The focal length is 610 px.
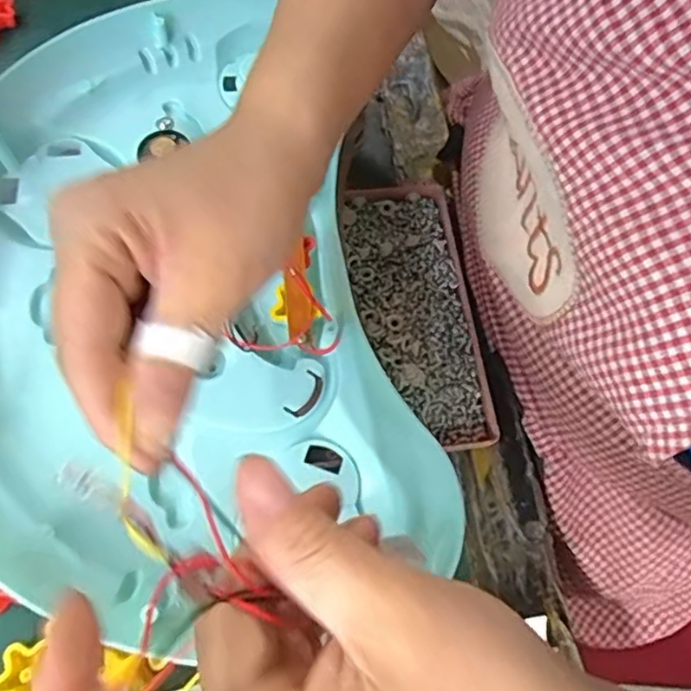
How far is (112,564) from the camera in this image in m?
0.261

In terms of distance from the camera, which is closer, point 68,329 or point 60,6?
point 68,329

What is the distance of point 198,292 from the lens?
0.178 m

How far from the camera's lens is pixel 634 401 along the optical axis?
20.7 cm

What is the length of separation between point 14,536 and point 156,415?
11.6 cm

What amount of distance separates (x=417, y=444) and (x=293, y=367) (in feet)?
0.228

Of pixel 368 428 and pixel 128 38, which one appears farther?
pixel 128 38

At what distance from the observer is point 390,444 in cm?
28.4

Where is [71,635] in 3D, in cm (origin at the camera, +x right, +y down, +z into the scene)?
(-6.2, 6.4, 15.1)

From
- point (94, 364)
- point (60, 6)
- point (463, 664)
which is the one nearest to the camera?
point (463, 664)

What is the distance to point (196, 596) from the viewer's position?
166 mm

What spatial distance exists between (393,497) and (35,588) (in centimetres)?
14.0

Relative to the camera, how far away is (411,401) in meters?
0.333

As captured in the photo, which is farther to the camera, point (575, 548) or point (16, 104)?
point (575, 548)

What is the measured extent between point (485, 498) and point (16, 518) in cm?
22.0

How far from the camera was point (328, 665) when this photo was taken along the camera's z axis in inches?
6.10

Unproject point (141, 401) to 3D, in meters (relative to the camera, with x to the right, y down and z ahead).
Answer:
(-0.056, 0.015, 0.176)

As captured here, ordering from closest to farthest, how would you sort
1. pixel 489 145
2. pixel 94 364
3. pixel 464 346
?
pixel 94 364 < pixel 489 145 < pixel 464 346

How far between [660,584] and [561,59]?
0.303m

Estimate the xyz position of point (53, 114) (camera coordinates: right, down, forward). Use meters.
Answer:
(-0.159, -0.126, 0.322)

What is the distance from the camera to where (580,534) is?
14.10 inches

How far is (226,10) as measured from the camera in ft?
1.120

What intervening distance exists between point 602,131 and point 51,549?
25.2cm
